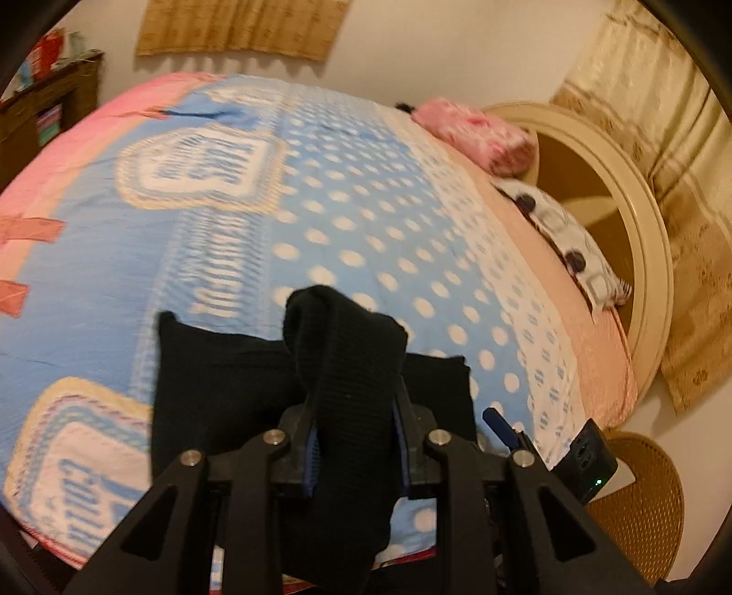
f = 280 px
Farther one, the point at column 219, row 383 or the pink pillow at column 475, row 132?
Answer: pink pillow
Give the depth of point column 398, row 385 relative to the camera. [inches] Number only.
Answer: 3.9
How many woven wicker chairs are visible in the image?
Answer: One woven wicker chair is visible.
I'd like to know the distance between the pink pillow at column 475, row 132 and the spotted white pillow at column 563, row 233. [inches] Number only.
Answer: 24.2
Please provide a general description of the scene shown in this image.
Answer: A black piece of fabric, apparently a garment, lies partly bunched up near black gripper jaws on a bed with a blue, white and pink patterned cover. A rolled pink item and a white pillow with dark spots rest near the curved headboard. Gold-toned curtains hang in the background, and part of a woven chair is visible at the lower right.
Quick one: how much further out is the spotted white pillow at column 563, row 233 than the blue polka-dot bedspread at column 366, row 219? [inches] Number only.
Answer: 10.8
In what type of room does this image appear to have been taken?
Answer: The image appears to have been taken in a bedroom.
